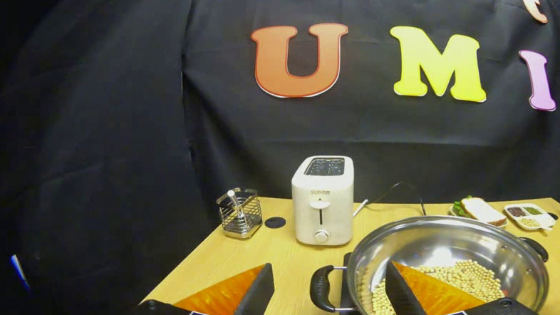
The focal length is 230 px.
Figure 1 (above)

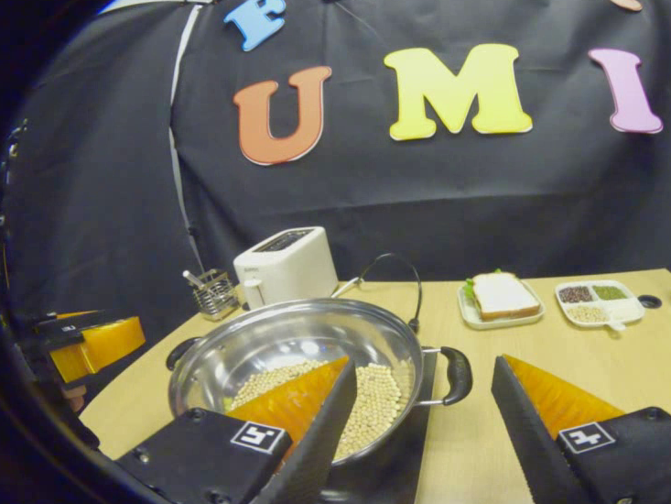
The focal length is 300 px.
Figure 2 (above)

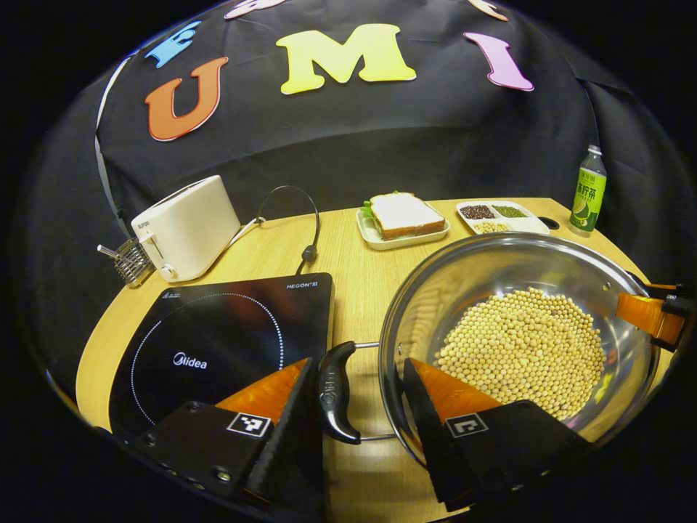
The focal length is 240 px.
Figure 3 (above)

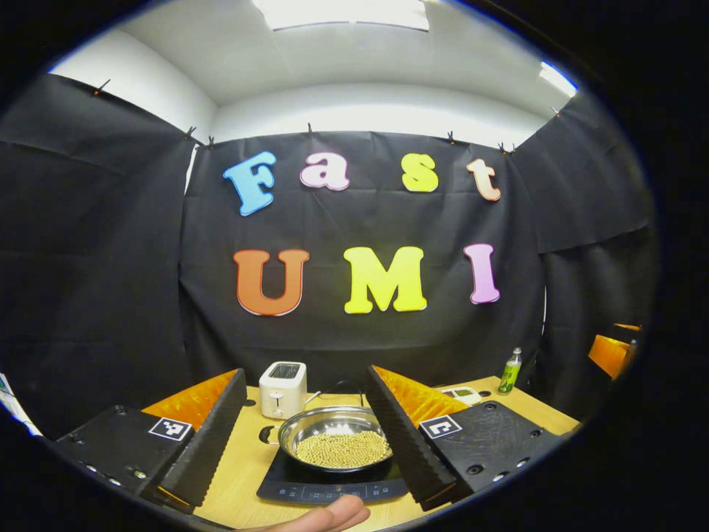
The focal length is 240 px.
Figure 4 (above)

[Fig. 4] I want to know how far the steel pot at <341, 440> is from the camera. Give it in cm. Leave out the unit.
41.8
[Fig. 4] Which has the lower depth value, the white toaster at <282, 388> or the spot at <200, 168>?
white toaster at <282, 388>
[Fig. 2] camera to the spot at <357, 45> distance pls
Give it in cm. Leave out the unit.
65.0
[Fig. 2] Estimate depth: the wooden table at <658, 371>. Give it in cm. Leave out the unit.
18.0
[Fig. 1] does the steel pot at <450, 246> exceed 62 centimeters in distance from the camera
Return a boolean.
false
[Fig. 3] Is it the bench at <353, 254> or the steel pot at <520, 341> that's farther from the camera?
bench
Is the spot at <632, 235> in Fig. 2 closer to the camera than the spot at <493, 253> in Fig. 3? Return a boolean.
false
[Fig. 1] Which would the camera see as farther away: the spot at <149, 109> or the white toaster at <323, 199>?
spot at <149, 109>
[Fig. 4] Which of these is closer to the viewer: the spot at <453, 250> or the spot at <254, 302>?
spot at <254, 302>
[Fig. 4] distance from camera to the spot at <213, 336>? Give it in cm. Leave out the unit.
78.9
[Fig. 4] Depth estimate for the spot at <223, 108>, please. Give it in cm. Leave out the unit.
156.3
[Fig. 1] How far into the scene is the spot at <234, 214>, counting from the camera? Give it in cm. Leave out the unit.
44.1
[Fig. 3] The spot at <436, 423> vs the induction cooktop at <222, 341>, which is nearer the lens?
spot at <436, 423>
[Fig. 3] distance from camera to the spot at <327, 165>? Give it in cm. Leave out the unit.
51.8
